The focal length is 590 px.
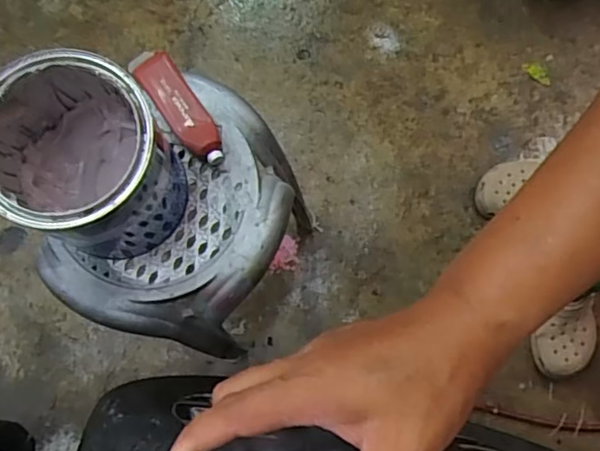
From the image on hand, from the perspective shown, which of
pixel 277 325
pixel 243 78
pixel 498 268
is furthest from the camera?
pixel 243 78

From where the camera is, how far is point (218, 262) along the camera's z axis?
2.320ft

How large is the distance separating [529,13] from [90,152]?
3.253 feet

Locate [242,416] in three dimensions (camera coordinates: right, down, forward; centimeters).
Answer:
(-2.6, 8.7, 27.1)

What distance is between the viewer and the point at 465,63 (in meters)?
1.236

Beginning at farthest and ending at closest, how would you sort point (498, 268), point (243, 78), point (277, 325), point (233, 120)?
point (243, 78) → point (277, 325) → point (233, 120) → point (498, 268)

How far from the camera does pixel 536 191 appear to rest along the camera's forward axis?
301 mm

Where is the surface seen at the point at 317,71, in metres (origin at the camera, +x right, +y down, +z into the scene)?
(0.037, -0.320, 1.233)

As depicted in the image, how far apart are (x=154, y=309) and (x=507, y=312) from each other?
0.508 meters

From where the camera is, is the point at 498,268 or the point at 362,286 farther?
the point at 362,286

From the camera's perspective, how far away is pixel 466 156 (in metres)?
1.196

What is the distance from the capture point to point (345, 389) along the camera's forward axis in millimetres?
271

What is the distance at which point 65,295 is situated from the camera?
2.326ft

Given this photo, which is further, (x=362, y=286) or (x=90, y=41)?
(x=90, y=41)

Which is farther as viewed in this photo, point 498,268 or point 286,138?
point 286,138

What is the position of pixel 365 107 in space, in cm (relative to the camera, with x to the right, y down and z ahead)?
(13.5, -24.2, 122.1)

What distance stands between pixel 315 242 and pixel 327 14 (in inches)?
19.24

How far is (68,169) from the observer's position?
68.6cm

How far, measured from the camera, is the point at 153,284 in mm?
702

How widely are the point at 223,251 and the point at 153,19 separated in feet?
2.614

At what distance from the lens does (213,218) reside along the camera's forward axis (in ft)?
2.375

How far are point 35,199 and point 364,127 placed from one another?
2.364 ft

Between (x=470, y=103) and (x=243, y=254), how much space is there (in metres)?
0.713
